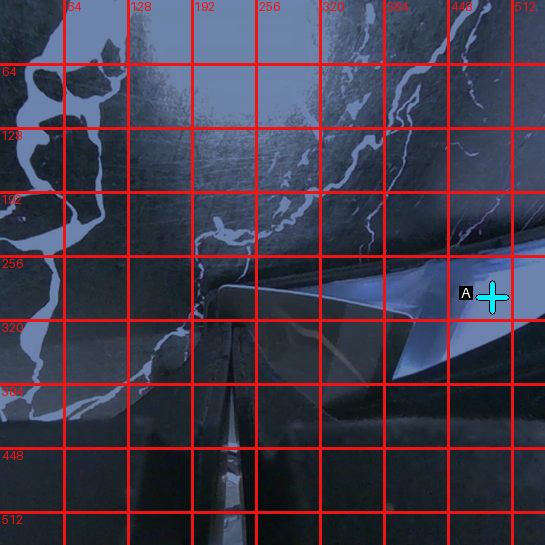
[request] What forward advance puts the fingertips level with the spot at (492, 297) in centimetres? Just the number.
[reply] 2.6
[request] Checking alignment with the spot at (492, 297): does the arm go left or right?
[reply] right
